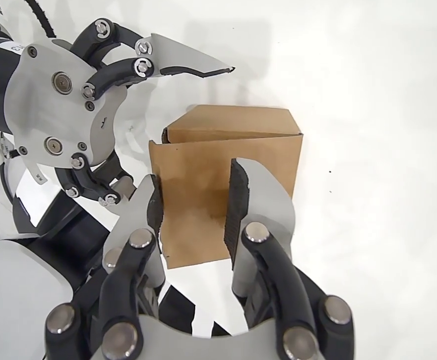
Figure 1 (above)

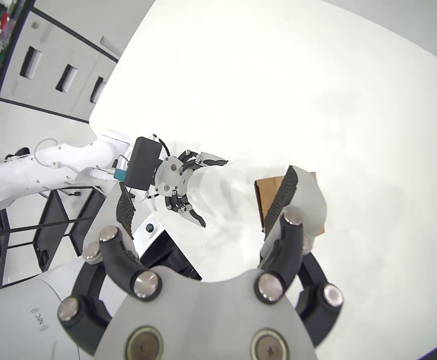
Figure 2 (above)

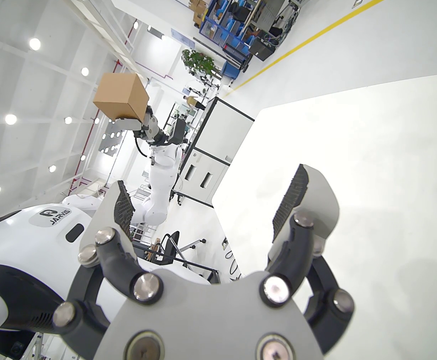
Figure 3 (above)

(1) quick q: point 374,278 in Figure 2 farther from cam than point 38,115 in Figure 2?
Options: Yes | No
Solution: No
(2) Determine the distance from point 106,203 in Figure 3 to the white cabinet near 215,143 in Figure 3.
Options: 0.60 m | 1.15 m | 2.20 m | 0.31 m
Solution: 1.15 m
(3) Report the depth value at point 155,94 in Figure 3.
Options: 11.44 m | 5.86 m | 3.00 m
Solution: 5.86 m
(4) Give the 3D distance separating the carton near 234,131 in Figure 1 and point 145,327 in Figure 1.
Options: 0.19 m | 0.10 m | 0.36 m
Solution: 0.10 m
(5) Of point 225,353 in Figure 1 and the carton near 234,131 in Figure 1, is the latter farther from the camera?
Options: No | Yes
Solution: Yes
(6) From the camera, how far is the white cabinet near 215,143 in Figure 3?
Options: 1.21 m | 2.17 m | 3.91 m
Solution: 1.21 m
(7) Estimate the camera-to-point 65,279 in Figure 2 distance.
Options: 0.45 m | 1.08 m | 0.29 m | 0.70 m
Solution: 0.29 m
